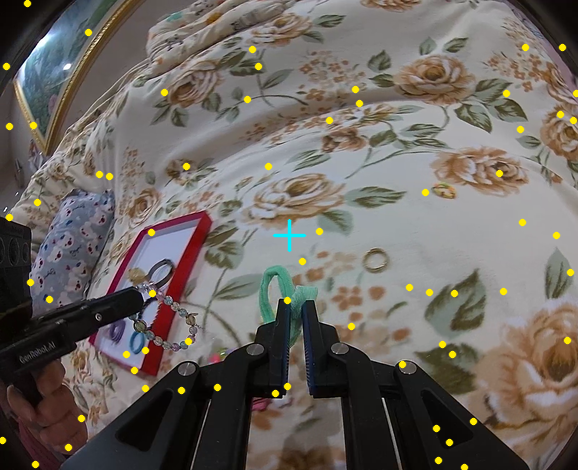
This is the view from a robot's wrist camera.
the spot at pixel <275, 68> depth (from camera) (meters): 0.383
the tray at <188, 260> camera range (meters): 0.317
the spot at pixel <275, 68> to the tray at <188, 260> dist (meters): 0.449
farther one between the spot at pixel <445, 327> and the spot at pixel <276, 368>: spot at pixel <445, 327>
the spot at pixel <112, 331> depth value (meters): 0.272
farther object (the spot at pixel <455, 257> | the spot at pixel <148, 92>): spot at pixel <148, 92>
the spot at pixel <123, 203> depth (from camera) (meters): 0.609
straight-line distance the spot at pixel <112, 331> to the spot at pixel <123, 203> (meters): 0.534
